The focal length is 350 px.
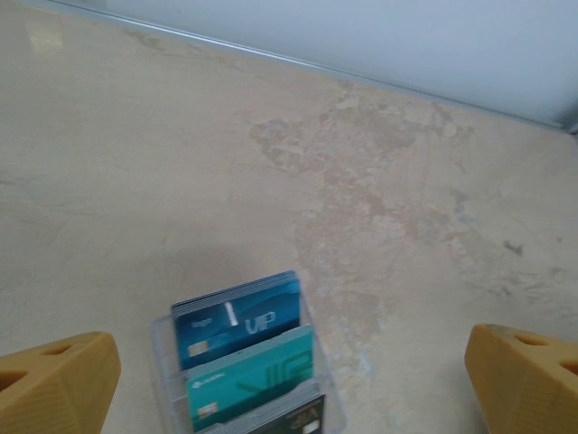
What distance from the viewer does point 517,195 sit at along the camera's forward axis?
0.52m

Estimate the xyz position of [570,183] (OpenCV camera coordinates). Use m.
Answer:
(0.480, -0.053, 0.587)

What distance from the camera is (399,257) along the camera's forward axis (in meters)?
0.38

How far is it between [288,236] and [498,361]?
0.886 ft

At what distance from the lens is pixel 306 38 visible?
575 millimetres

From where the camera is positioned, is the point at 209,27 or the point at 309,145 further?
the point at 209,27

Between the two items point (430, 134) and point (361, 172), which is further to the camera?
point (430, 134)

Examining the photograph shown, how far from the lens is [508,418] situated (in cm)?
7.8

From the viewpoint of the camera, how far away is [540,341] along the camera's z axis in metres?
0.08

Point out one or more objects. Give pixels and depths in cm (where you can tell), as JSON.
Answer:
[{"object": "blue card", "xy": [239, 321], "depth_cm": 22.6}, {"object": "dark card", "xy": [298, 422]}, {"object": "teal card", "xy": [253, 380], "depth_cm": 22.2}, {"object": "clear rack", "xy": [162, 339]}]

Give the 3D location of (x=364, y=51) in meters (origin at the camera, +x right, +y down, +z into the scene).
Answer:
(0.136, -0.282, 0.603)

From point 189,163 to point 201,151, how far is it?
0.85 inches

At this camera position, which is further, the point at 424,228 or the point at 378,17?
the point at 378,17

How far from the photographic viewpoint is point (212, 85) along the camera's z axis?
428 millimetres

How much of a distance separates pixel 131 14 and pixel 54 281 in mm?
439

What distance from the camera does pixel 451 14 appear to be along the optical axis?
0.56m

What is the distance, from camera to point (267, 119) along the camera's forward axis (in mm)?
427

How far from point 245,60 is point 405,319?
1.247 feet
